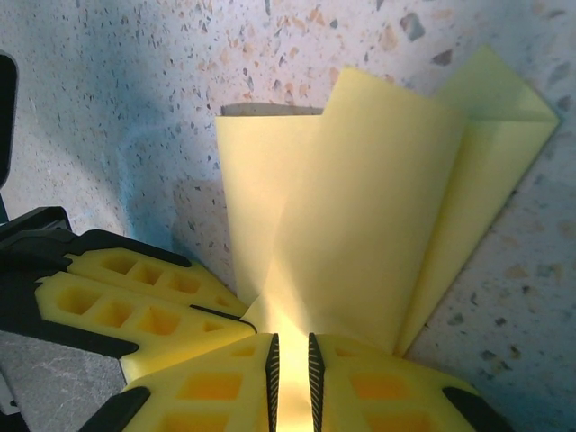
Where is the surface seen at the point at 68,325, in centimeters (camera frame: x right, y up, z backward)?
(-5.6, -2.7, -8.8)

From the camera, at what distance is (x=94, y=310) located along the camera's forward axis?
9.5 centimetres

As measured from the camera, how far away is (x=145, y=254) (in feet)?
0.416

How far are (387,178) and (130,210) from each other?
0.140m

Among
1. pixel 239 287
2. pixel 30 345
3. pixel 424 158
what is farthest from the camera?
pixel 239 287

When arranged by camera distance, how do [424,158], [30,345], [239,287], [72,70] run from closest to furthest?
[424,158] → [30,345] → [239,287] → [72,70]

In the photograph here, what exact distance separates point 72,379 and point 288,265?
61mm

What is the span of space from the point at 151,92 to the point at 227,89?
4.5cm

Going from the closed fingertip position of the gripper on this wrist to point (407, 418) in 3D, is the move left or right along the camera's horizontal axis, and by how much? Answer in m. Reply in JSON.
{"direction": "right", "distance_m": 0.018}

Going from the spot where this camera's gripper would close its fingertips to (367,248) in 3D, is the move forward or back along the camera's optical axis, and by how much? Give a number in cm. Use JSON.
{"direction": "back", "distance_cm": 1.7}

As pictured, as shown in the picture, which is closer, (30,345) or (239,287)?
(30,345)

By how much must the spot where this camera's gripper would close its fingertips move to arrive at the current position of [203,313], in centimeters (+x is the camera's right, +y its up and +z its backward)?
(-2.8, 0.6, -1.5)

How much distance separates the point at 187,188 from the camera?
0.410 feet

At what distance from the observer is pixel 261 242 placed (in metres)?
0.102

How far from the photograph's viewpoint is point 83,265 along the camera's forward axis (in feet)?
0.361

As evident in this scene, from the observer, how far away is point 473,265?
0.203 feet

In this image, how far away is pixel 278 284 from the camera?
102 millimetres

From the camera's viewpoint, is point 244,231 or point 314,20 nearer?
point 314,20

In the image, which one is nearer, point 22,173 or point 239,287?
point 239,287

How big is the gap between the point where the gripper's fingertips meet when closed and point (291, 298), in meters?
0.014

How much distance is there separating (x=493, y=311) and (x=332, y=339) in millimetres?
35

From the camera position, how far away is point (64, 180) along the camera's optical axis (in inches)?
9.57

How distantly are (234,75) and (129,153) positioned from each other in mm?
83

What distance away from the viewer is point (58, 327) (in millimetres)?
86

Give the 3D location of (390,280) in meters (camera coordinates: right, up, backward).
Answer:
(0.021, -0.013, -0.074)

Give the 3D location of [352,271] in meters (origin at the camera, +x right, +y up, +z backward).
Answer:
(0.014, -0.012, -0.081)

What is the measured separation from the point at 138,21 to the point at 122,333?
0.331ft
